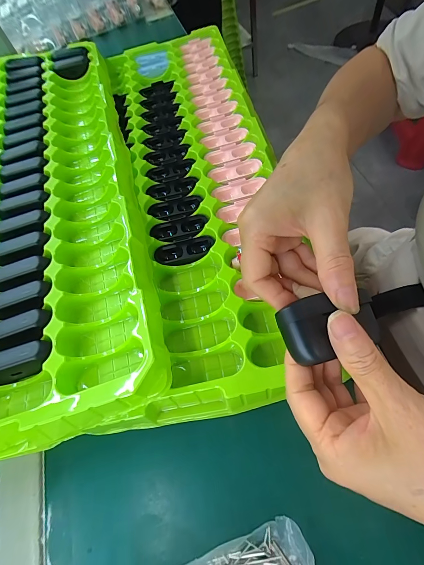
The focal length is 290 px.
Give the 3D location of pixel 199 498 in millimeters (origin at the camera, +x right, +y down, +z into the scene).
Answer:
(-9, 161, 217)

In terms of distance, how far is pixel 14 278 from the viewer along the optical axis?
28.2 centimetres

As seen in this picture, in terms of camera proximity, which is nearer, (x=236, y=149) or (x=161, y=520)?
(x=161, y=520)

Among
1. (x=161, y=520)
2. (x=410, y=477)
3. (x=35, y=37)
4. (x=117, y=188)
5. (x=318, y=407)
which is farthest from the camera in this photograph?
(x=35, y=37)

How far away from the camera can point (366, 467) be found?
0.141m

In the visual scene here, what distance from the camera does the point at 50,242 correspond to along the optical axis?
11.47 inches

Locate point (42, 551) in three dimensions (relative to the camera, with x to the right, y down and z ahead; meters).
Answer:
(-0.126, 0.200, 0.216)

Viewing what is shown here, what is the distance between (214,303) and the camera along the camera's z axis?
288 mm

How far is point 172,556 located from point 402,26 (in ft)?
1.510

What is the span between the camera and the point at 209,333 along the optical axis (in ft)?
0.898

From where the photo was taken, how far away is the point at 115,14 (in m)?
0.604

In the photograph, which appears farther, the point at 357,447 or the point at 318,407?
the point at 318,407

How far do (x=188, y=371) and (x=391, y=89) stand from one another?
0.323m

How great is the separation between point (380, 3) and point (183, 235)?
2.154m

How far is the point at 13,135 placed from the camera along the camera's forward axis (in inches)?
15.38

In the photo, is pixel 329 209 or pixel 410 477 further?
pixel 329 209

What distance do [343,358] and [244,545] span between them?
0.148 m

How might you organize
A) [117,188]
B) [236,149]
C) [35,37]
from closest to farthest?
[117,188] → [236,149] → [35,37]

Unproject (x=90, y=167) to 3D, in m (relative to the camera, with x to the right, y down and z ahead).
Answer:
(-0.152, -0.144, 0.367)

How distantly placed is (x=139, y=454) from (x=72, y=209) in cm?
26.5

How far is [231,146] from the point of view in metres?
0.368

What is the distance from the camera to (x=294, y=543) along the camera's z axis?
19.2 cm

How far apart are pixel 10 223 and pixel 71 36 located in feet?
1.662
